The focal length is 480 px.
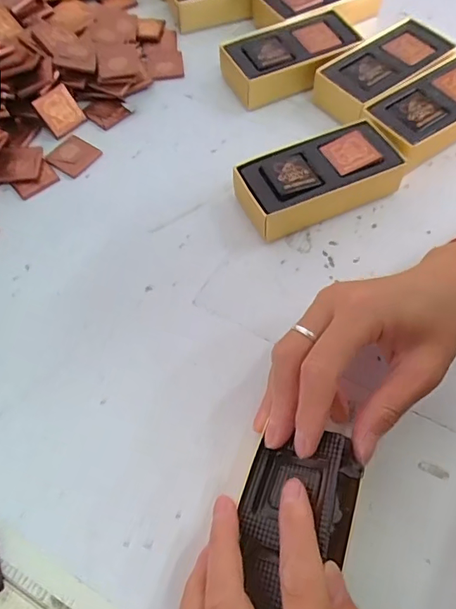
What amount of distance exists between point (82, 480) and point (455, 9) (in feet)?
1.809

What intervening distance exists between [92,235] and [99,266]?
0.093ft

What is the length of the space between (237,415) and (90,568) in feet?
0.377

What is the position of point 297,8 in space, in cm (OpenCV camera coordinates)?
(6.3, -27.0, 43.6)

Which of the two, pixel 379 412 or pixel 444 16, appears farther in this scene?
pixel 444 16

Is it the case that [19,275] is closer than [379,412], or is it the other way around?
[379,412]

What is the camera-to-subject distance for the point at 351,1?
1.474ft

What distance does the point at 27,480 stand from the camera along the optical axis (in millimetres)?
278

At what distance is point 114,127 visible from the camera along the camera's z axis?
414 mm

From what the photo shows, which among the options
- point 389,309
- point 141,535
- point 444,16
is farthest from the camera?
point 444,16

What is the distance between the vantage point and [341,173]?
0.343 metres

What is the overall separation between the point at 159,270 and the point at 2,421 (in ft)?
0.465

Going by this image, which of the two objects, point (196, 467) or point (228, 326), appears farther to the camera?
point (228, 326)

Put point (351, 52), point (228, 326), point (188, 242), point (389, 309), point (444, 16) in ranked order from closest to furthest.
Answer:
point (389, 309)
point (228, 326)
point (188, 242)
point (351, 52)
point (444, 16)

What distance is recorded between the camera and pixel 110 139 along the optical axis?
406 mm

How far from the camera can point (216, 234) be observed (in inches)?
14.09

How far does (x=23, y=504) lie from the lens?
0.889ft

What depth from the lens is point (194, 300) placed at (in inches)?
13.12

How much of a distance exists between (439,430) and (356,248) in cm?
13.5

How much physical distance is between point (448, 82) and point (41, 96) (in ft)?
1.097

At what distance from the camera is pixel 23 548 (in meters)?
0.261

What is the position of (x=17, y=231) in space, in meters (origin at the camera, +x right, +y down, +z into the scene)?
(-0.160, -0.055, 0.364)

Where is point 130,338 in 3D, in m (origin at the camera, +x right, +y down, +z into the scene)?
(-0.066, 0.023, 0.320)
